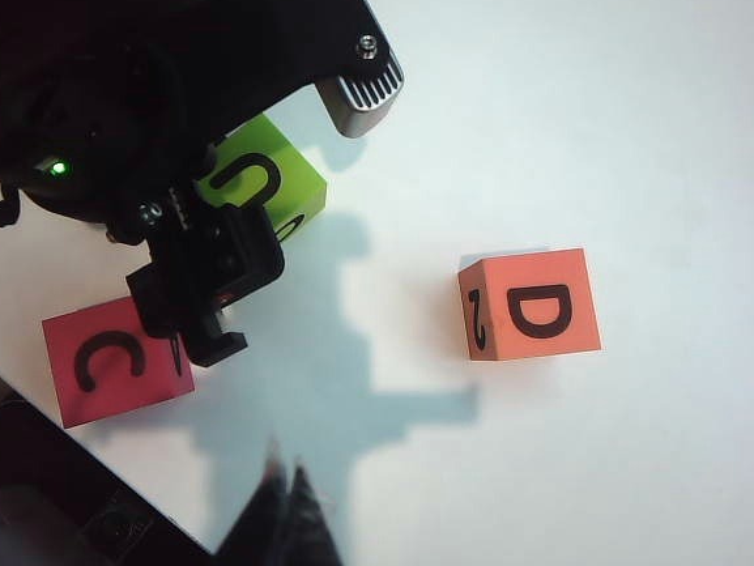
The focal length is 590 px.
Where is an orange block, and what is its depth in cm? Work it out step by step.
Pixel: (528, 307)
Endpoints: (465, 312), (591, 298)
Span in pixels = sqrt((591 - 465)^2 + (312 - 298)^2) = 127 px
Actual span: about 6.5 cm
Depth = focal length * actual span / span in pixels = 590 * 6.5 / 127 = 30.2 cm
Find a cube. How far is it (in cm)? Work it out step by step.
Pixel: (110, 370)
Endpoints: (101, 305), (130, 409)
Span in pixels = sqrt((130 - 101)^2 + (409 - 305)^2) = 108 px
Actual span: about 5.0 cm
Depth = focal length * actual span / span in pixels = 590 * 5.0 / 108 = 27.3 cm
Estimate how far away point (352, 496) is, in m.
0.318
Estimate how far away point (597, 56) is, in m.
0.369
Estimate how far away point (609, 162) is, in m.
0.358
